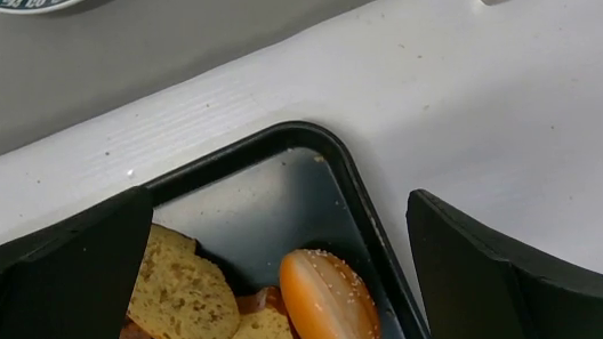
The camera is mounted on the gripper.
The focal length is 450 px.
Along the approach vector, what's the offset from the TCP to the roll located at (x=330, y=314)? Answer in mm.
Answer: Approx. 6 millimetres.
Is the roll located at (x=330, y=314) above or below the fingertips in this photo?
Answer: The roll located at (x=330, y=314) appears below the fingertips in the photo.
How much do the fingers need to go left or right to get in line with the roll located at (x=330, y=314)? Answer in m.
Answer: It's 0.026 metres to the right.
